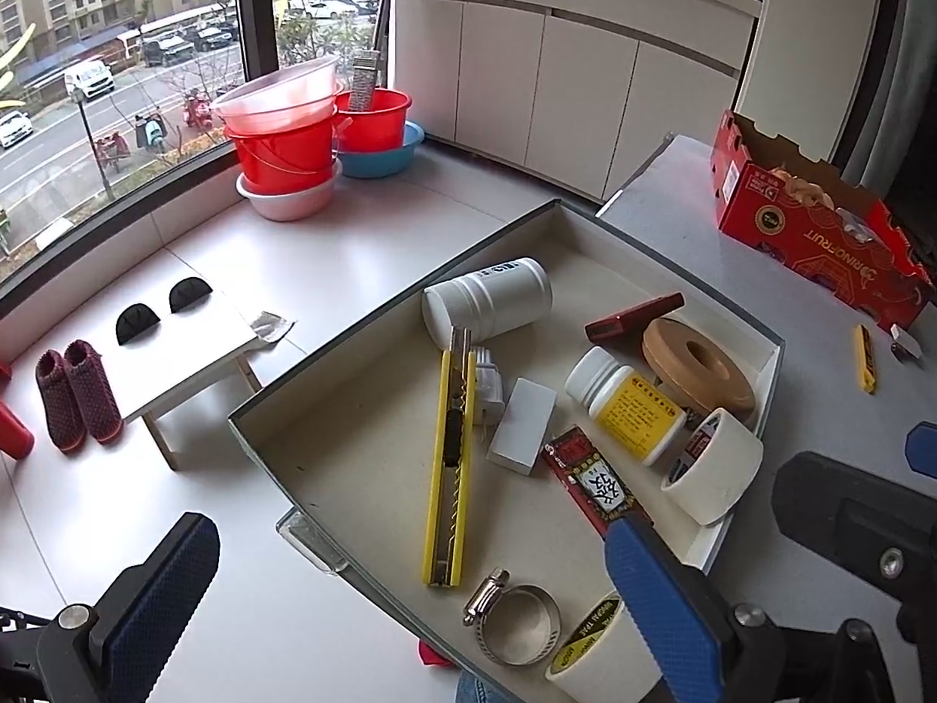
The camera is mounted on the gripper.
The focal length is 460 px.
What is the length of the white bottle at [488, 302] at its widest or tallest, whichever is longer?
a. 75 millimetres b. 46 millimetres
a.
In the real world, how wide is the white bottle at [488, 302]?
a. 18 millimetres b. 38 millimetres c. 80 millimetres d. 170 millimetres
b.
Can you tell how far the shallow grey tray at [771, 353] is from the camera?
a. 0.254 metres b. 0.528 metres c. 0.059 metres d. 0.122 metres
a.
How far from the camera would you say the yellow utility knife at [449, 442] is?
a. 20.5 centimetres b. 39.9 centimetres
a.
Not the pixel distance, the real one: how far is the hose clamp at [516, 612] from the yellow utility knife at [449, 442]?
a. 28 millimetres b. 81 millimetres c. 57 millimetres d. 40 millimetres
b.
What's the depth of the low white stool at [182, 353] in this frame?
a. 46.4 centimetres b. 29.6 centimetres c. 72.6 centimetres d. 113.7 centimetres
c.
